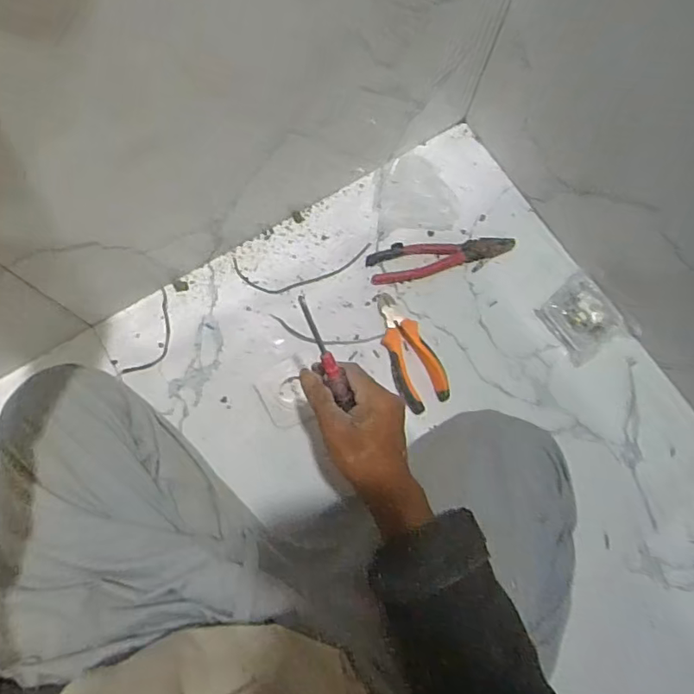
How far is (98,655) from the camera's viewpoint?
0.461 meters

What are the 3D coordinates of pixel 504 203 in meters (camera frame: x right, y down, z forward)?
(0.219, -0.200, 0.767)

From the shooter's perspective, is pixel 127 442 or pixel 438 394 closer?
pixel 127 442

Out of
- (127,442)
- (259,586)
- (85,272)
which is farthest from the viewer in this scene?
(85,272)

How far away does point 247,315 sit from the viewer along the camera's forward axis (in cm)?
70.9

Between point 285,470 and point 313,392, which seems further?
point 285,470

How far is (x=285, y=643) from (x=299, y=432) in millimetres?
258

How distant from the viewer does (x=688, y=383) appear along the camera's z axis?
28.47 inches

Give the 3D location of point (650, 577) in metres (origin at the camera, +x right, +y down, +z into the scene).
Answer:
(0.409, 0.310, 0.743)

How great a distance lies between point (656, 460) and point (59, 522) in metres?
0.766

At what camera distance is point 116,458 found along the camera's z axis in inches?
21.00

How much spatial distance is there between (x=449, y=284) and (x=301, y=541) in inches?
14.62

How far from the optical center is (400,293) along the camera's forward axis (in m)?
0.728

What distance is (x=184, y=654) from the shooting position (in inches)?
15.88

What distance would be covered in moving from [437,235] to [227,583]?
495 millimetres

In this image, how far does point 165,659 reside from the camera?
1.279 ft

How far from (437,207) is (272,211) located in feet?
0.730

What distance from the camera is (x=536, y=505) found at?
1.810 feet

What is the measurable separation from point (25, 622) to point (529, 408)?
0.582 metres

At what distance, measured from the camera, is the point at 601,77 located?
2.124ft

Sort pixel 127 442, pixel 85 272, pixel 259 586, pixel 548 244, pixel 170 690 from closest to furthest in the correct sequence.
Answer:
pixel 170 690, pixel 259 586, pixel 127 442, pixel 85 272, pixel 548 244

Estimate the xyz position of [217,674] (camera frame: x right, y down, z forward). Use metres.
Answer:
(-0.092, 0.232, 0.390)

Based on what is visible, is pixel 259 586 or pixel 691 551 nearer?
pixel 259 586
